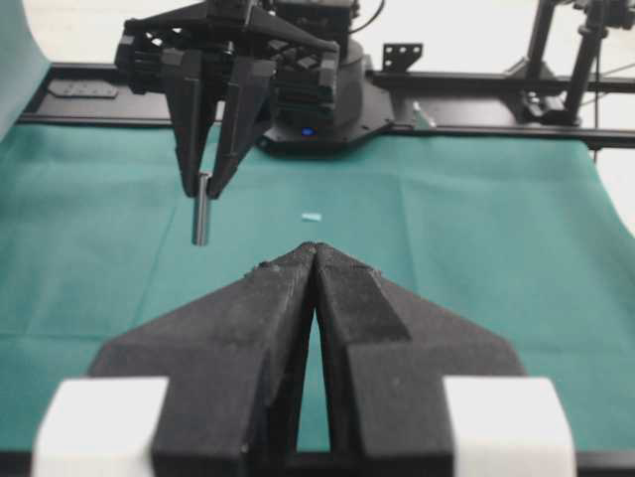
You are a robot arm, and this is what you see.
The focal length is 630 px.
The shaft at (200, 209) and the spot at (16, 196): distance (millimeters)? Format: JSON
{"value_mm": 360}
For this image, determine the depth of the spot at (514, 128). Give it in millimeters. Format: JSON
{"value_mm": 768}
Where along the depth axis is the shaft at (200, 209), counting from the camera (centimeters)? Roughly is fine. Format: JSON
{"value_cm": 34}
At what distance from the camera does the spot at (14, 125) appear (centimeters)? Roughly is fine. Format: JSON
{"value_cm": 72}
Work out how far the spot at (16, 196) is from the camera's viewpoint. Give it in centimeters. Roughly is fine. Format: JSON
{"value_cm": 62}
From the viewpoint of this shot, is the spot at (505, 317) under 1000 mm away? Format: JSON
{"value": true}
